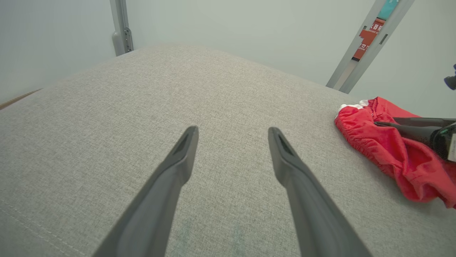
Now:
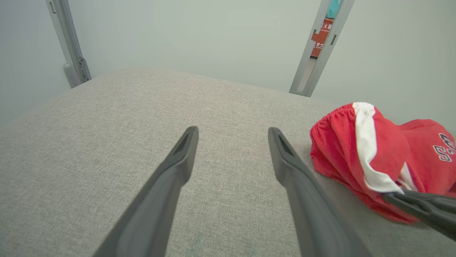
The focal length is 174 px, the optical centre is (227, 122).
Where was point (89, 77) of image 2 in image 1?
[131, 48]
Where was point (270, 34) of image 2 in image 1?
[316, 25]
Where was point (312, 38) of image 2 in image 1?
[361, 35]
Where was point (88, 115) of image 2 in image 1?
[144, 78]
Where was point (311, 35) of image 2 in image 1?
[360, 32]
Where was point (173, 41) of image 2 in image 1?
[215, 22]
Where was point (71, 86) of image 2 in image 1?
[116, 54]
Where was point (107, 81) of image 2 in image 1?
[157, 51]
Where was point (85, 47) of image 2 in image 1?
[132, 19]
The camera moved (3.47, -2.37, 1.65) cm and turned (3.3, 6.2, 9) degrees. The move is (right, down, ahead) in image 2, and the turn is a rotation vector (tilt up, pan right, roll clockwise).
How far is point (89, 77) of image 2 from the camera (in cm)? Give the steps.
In image 1: (131, 48)
Lens distortion: small
Corrected for the turn = (131, 48) rotated by (-3.3, -6.2, -9) degrees = (97, 73)
Shift in x = 97 − 89 = 8 px, too small to triangulate
Depth by eye ≈ 81.5 cm
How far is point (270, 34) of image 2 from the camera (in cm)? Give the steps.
In image 1: (316, 25)
Lens distortion: small
Corrected for the turn = (316, 25) rotated by (-3.3, -6.2, -9) degrees = (277, 31)
Shift in x = 277 − 270 = 7 px, too small to triangulate
Depth by eye ≈ 64.0 cm
